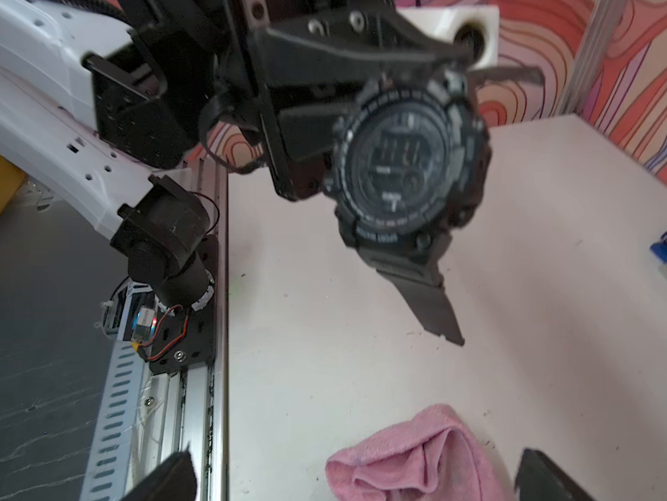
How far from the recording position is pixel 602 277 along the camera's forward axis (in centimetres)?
45.6

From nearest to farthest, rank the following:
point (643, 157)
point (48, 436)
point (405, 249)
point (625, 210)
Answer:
point (405, 249) → point (48, 436) → point (625, 210) → point (643, 157)

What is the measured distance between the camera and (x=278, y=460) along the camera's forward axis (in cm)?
35.0

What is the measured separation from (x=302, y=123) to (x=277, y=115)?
0.57 inches

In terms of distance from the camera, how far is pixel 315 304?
0.468 metres

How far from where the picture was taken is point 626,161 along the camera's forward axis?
612 mm

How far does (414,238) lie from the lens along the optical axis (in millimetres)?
108

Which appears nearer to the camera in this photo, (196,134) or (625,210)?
(196,134)

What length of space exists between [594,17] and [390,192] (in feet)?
2.656

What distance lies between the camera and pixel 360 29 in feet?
0.539

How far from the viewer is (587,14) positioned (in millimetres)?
653

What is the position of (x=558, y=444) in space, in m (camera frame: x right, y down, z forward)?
(0.219, 0.176, 0.332)

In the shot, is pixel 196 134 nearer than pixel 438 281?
No

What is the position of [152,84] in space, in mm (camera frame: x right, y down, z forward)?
(-119, -102, 255)

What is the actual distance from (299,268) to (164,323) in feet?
0.578

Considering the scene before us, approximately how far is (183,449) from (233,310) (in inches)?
6.21

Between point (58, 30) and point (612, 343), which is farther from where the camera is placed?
point (612, 343)

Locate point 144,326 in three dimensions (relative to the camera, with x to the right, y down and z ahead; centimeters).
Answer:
(-22.3, 8.5, 44.7)

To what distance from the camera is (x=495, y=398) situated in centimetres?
36.6

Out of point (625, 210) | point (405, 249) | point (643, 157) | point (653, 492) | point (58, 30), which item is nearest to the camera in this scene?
point (405, 249)

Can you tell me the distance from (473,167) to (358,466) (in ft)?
0.927

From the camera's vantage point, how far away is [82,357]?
17.43 inches

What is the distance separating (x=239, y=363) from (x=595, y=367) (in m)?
0.401
